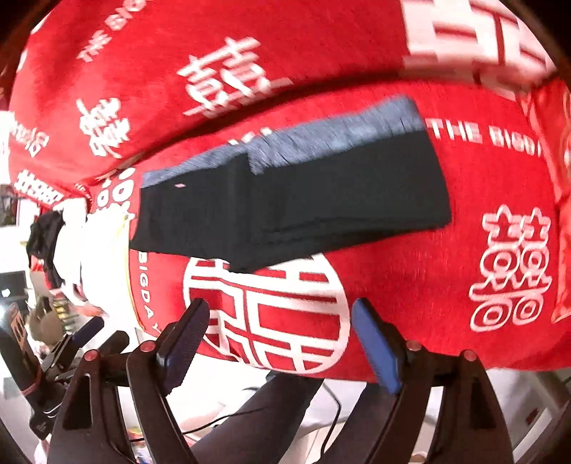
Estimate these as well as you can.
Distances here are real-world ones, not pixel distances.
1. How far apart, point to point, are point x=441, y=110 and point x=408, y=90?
about 6.3 centimetres
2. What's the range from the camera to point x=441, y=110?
about 22.2 centimetres
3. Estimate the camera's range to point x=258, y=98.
about 30.8 centimetres
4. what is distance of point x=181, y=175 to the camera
about 38.9 centimetres
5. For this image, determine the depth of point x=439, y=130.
about 22.5 centimetres
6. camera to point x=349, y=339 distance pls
about 27.4 centimetres
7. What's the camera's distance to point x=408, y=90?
about 24.4 centimetres
